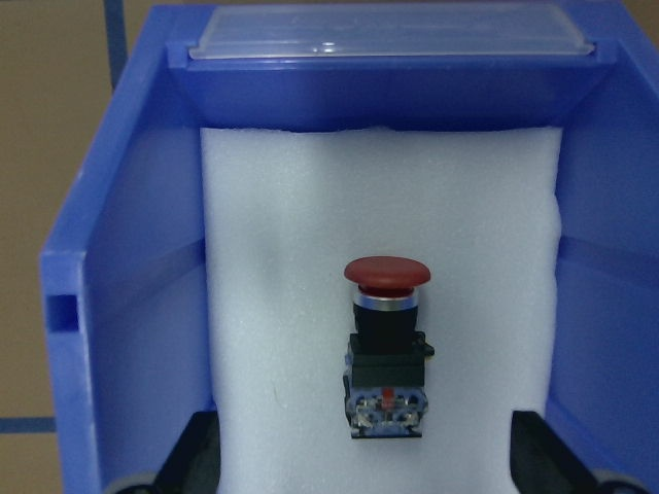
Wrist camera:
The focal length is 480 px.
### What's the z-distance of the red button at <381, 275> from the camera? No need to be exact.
20 cm

